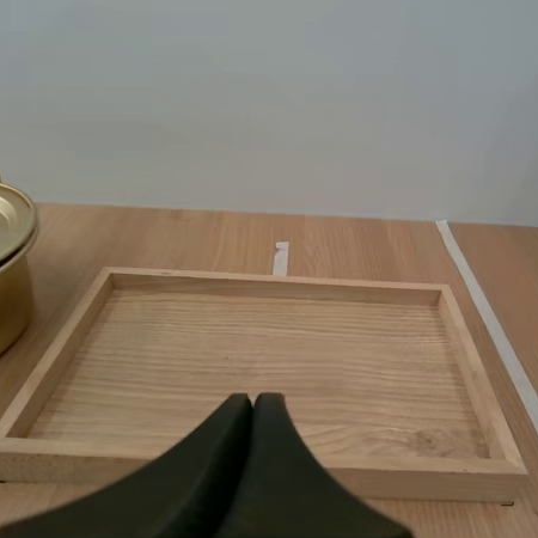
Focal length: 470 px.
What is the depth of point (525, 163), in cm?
44.8
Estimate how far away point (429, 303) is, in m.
0.35
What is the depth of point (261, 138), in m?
0.43
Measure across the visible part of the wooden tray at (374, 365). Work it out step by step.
Physical size ≈ 26.0 cm
Edges: (31, 373), (493, 393)
Apparent size = √((493 - 31)² + (393 - 373)²) = 462 px
